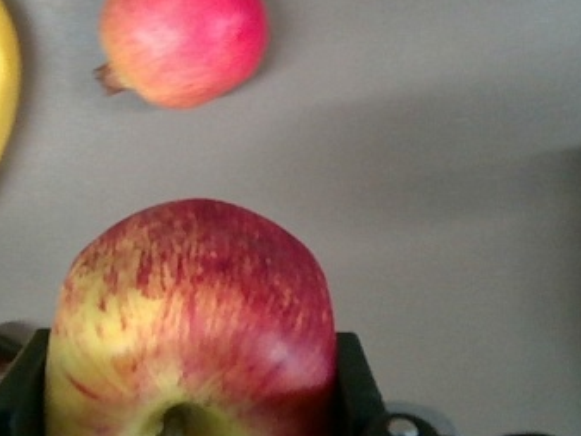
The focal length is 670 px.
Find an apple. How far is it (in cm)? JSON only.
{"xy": [190, 352], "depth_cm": 13.0}
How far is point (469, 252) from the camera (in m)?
0.378
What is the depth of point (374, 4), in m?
0.358
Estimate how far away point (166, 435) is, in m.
0.135
